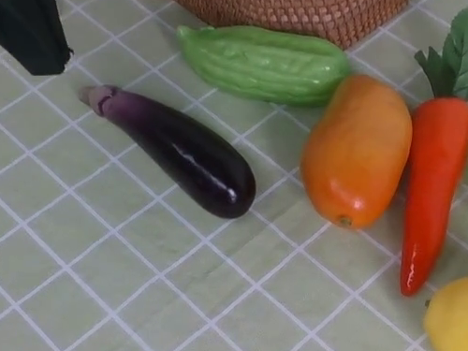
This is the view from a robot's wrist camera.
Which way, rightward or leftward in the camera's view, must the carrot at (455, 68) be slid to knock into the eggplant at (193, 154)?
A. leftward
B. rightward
A.
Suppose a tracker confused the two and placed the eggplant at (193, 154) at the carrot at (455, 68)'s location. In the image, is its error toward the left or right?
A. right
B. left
A.
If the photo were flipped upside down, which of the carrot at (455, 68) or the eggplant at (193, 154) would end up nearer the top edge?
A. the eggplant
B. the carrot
A.
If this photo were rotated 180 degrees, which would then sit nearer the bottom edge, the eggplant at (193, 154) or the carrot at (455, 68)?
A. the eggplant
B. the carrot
B.
